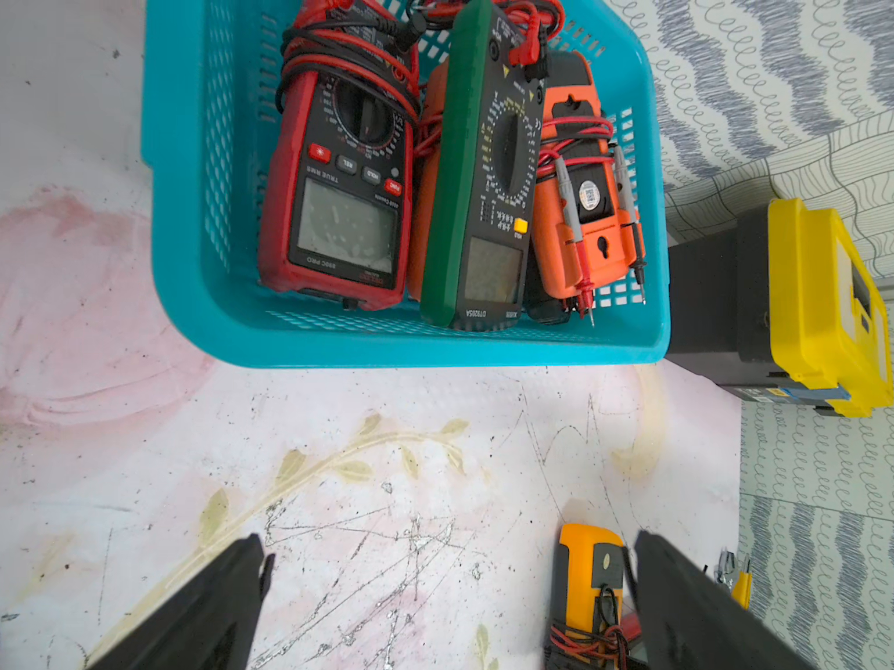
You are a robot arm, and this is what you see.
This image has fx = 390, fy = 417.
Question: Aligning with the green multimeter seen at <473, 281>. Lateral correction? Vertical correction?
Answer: right 0.015 m, up 0.011 m

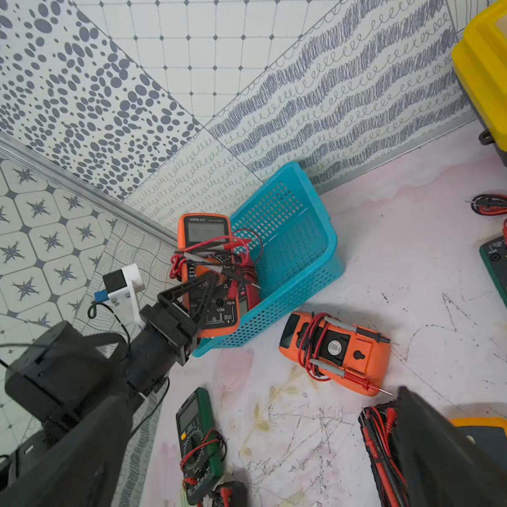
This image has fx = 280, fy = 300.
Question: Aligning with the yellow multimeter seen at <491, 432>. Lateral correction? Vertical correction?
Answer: right 0.229 m, down 0.188 m

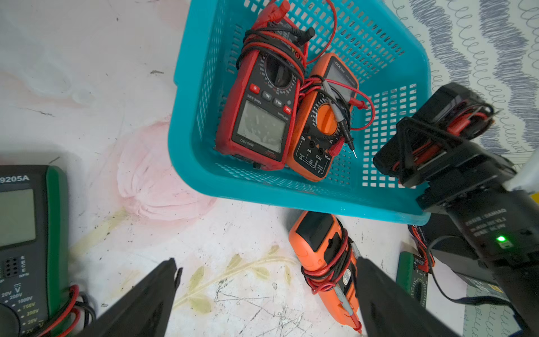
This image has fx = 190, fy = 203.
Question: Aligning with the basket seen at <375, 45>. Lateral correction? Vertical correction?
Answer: right 0.169 m, up 0.110 m

